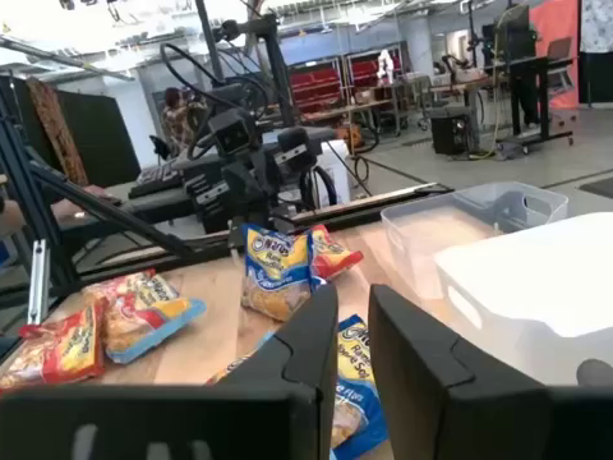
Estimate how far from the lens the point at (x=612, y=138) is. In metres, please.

3.903

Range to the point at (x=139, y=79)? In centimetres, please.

501.6

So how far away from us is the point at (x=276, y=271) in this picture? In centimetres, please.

52.2

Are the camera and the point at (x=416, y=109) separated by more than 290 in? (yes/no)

no

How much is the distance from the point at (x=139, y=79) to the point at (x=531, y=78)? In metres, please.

4.522

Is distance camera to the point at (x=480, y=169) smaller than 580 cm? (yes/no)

yes

